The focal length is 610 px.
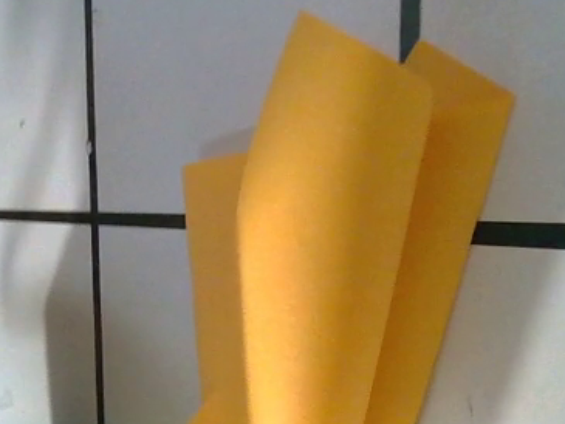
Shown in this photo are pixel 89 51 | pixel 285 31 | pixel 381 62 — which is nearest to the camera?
pixel 381 62

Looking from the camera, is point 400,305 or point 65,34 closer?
point 400,305

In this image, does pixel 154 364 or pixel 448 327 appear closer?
pixel 448 327

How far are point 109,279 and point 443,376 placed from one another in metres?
0.102

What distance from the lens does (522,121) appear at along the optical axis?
0.331ft

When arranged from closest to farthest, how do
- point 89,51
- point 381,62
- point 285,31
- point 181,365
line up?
point 381,62 < point 285,31 < point 181,365 < point 89,51

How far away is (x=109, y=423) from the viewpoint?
17.5 centimetres

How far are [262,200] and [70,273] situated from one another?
10.5 cm

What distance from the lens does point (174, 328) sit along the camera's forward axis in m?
0.154

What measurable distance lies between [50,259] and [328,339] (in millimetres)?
124

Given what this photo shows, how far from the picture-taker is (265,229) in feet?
0.337

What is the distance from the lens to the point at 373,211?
0.100 m

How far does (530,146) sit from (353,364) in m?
0.044

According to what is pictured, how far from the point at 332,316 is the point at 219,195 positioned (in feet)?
0.168

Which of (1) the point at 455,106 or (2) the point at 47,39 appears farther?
(2) the point at 47,39

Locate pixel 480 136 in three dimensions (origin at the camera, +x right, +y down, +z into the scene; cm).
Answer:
(3.2, -1.2, 10.4)

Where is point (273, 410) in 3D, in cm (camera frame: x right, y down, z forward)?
(-0.2, 3.5, 10.6)

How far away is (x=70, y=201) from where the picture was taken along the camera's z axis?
18.4cm

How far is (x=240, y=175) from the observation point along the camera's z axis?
0.137 metres

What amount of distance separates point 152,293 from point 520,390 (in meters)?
0.095

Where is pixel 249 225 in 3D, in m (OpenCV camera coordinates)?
(-0.006, 0.002, 0.105)

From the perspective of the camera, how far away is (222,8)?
0.142 meters

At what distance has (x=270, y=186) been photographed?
10.3 centimetres
